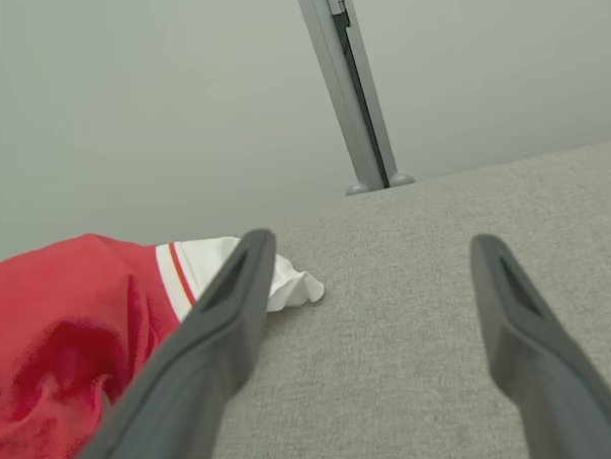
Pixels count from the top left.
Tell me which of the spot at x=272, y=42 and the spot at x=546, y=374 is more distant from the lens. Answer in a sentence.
Between the spot at x=546, y=374 and the spot at x=272, y=42, the one that lies farther from the camera is the spot at x=272, y=42.
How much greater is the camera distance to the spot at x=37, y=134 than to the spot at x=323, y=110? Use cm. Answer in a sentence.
The depth gap between the spot at x=323, y=110 and the farther spot at x=37, y=134 is 12.4 centimetres.
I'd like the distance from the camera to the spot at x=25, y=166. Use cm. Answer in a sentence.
From the lens, the spot at x=25, y=166 is about 88.2 centimetres away.
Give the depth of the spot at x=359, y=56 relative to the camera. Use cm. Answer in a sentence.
The spot at x=359, y=56 has a depth from the camera of 66.9 centimetres.
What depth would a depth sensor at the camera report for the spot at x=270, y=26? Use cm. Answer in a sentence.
The spot at x=270, y=26 has a depth from the camera of 67.6 centimetres.
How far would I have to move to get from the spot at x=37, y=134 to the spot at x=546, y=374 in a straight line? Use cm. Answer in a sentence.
The actual distance between the spot at x=37, y=134 and the spot at x=546, y=374 is close to 91.7 centimetres.
